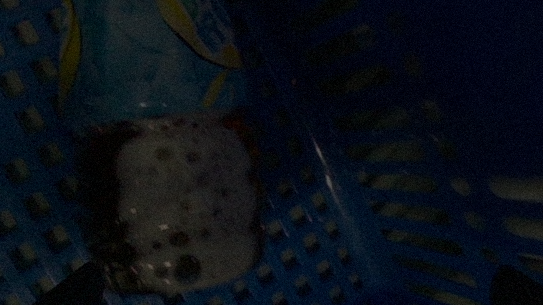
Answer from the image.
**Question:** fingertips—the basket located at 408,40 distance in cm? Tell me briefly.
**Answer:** It's 9.3cm.

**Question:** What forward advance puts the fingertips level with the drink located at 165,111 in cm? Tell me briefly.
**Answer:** Approx. 5.2cm.

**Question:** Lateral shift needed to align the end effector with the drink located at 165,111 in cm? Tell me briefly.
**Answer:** It's 3.3cm left.

